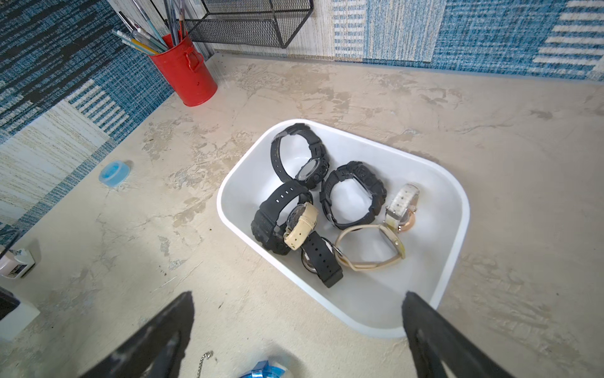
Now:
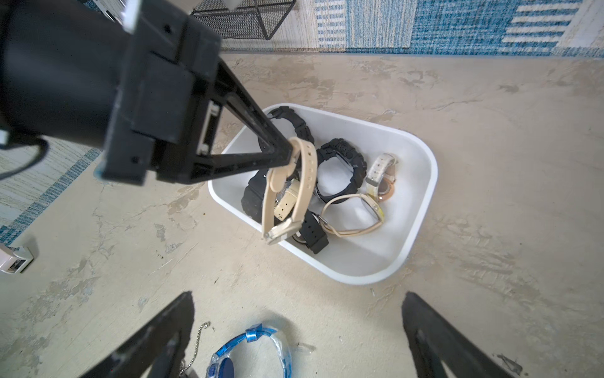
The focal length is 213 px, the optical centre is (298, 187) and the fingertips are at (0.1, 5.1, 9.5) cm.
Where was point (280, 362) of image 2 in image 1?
out of view
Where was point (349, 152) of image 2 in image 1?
[368, 179]
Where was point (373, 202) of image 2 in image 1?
[392, 234]
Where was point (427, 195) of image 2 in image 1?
[459, 236]
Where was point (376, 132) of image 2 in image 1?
[399, 158]
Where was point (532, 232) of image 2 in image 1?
[570, 281]
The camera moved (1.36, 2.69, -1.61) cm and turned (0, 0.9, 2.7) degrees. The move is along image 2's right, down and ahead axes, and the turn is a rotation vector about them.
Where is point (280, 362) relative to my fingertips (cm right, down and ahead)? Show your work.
Same point in image 1: out of view, so can't triangulate
Depth by eye ≈ 21.4 cm
Right of the camera ≈ -1.8 cm
Down from the camera ≈ 16.5 cm
From the fingertips = (right, down, depth) - fingertips = (-1.8, 16.5, 21.4) - (0.1, 5.1, 9.5) = (-1.9, 11.4, 11.9) cm
If I closed now, would that point be between the fingertips? no
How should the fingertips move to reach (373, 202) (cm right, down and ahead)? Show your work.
Same point in image 1: (392, 234)
Lens distortion: small
With the camera's turn undone = (392, 234) rotated by (0, -0.9, -2.7) degrees = (390, 229)
Shift in y = 229 - 202 = 27 px
Pixels from centre = 229 - 187 = 42 px
Depth = (focal length × move down - pixels from centre × move ahead) / shift = (213 × 2.69 - 42 × (-1.61)) / 27 = (572.97 - (-67.62)) / 27 = 640.59 / 27 = 23.7 cm
Right of the camera ≈ 8.4 cm
Down from the camera ≈ 1.5 cm
From the fingertips = (right, down, depth) - fingertips = (8.4, 1.5, 23.7) - (0.1, 5.1, 9.5) = (8.3, -3.6, 14.2) cm
If I closed now, would that point be between the fingertips? no
